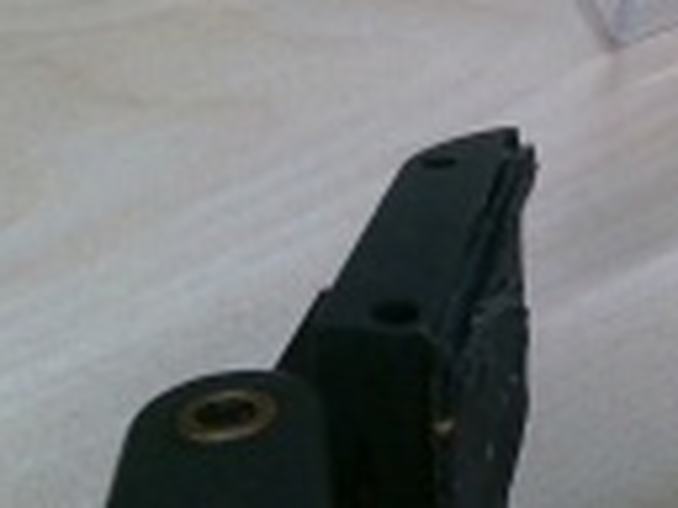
nearer of point (394, 309) and point (622, 320) = point (394, 309)
farther one between point (225, 452) and point (394, 34) = point (394, 34)
depth at point (272, 283) (mm) = 163
point (331, 214) observed depth (mm) = 168
